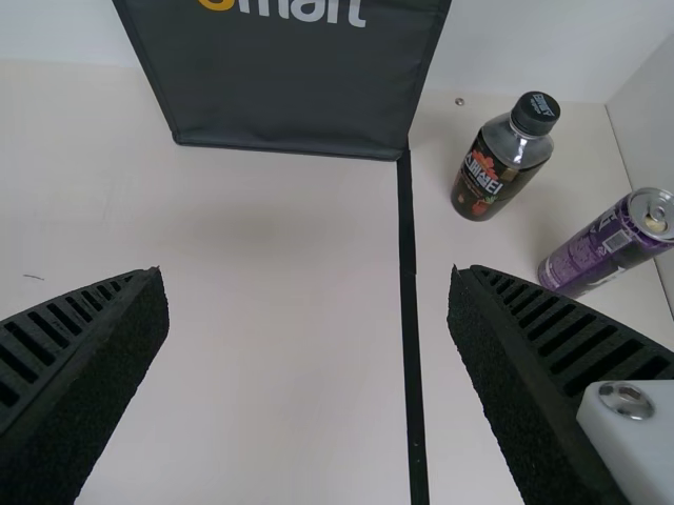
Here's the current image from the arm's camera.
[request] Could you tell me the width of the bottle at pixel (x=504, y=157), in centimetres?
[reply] The bottle at pixel (x=504, y=157): about 7 centimetres.
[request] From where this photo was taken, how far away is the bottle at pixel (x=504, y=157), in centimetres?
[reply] Its depth is about 41 centimetres.
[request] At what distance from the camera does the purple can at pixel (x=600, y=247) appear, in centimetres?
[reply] Somewhere near 38 centimetres.
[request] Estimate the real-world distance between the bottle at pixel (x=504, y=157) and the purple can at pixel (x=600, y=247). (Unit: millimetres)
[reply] Close to 123 millimetres.
